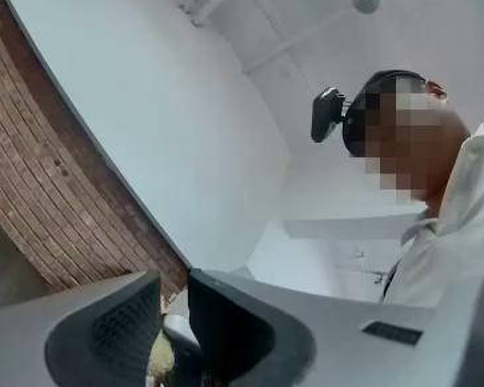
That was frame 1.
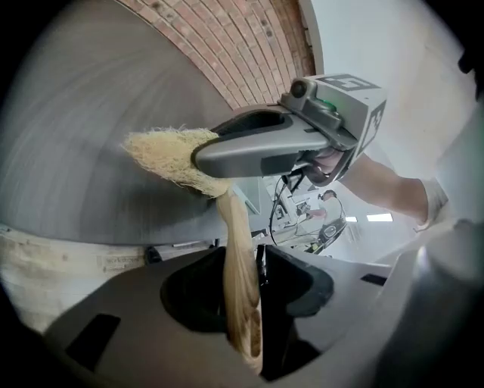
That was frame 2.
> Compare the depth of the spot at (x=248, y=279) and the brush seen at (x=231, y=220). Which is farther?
The brush seen at (x=231, y=220).
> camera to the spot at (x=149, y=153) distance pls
0.073 meters.
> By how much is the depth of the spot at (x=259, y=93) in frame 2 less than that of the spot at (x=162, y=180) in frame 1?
0.452 meters.
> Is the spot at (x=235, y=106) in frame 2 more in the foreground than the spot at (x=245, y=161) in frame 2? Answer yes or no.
No.
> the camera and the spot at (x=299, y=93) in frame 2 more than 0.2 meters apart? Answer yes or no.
No.
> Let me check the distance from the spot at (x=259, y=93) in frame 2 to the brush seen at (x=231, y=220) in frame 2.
0.902 meters.
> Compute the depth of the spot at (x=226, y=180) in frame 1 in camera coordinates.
1.505 meters.
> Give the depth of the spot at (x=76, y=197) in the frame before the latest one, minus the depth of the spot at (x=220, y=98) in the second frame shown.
0.287 meters.
